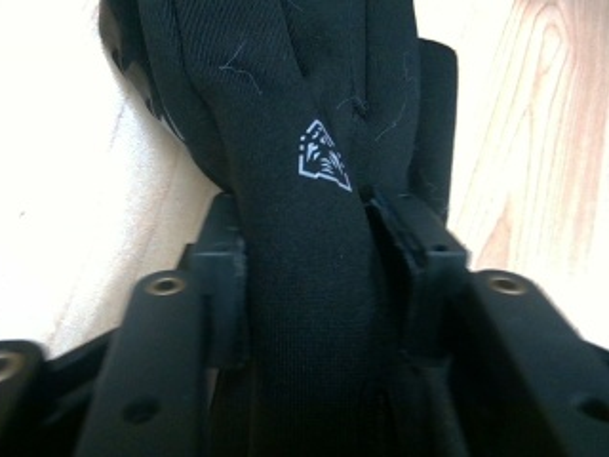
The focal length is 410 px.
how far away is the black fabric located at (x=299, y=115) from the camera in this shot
Somewhere near 0.088 m.
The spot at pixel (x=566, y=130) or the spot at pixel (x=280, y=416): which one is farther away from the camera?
It's the spot at pixel (x=566, y=130).
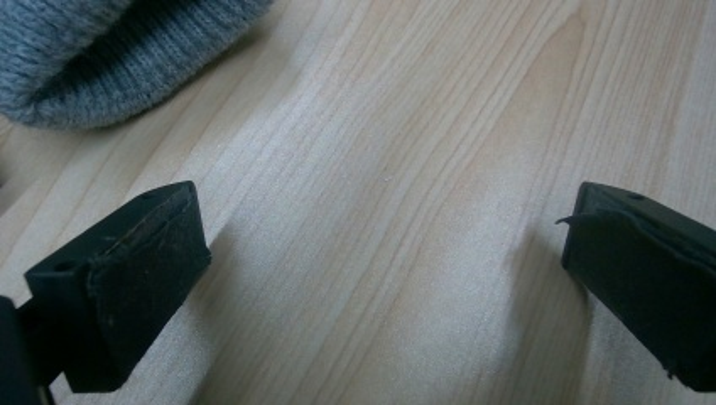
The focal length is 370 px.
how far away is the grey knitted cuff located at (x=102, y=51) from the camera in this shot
Somewhere near 0.098 m.
